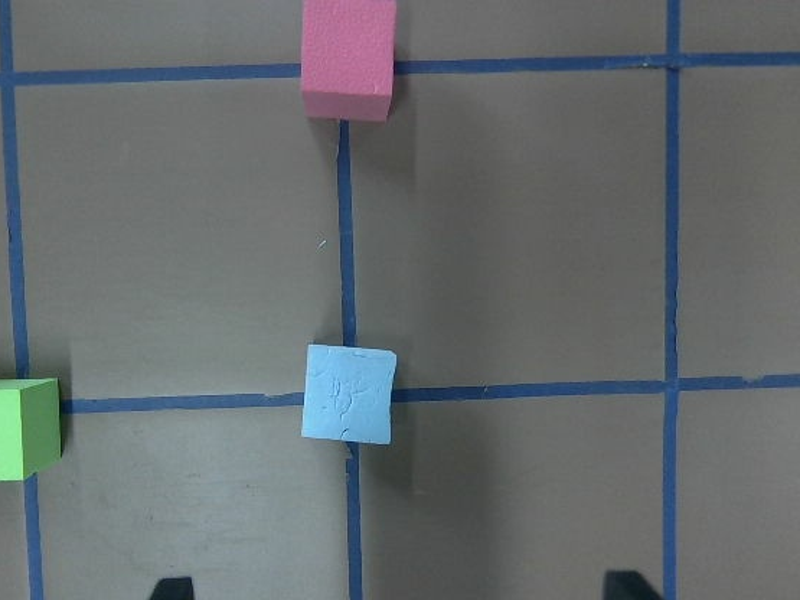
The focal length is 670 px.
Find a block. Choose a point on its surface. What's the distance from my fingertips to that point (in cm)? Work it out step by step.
Where the fingertips would meet: at (394, 587), depth ≈ 16.0 cm
Block: at (346, 51), depth ≈ 44.5 cm
Forward = object depth - fingertip depth = 44.5 - 16.0 = 28.5 cm
Right of the fingertips ≈ -1.1 cm
Down from the fingertips ≈ -25.5 cm
Straight-line distance = √(forward² + right² + down²) = √(28.5² + (-1.1)² + (-25.5)²) = 38.3 cm
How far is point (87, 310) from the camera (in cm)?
49.8
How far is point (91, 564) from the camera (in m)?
0.509
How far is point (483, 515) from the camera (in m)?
0.510
